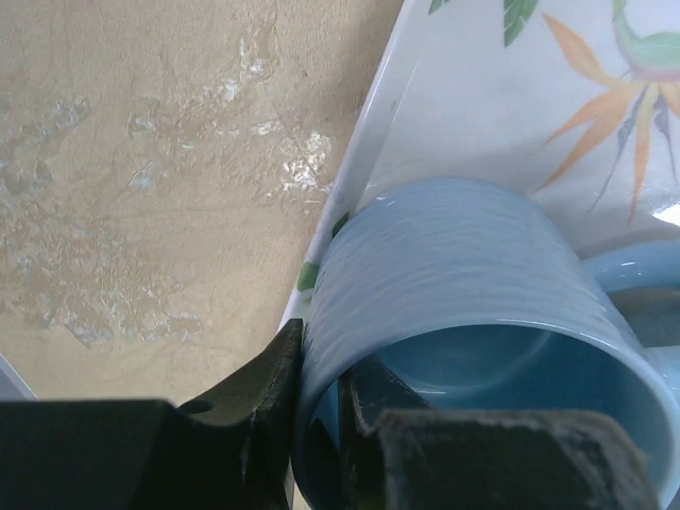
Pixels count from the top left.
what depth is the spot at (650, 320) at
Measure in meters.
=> 0.158 m
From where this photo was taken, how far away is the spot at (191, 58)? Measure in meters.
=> 0.152 m
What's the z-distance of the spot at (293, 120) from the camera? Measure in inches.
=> 6.2 in
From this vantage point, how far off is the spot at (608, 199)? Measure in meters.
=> 0.153 m
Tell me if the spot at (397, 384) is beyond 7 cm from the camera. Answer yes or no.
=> yes
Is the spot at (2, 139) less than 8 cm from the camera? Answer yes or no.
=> no
